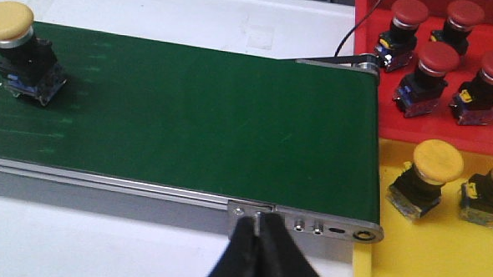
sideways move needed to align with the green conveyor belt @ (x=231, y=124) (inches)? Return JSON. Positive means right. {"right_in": -0.9}
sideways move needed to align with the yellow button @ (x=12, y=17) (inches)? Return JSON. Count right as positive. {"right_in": -6.9}
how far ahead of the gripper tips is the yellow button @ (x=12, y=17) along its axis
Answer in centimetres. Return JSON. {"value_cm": 20.9}
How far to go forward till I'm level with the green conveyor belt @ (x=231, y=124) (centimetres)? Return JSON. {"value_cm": 22.0}
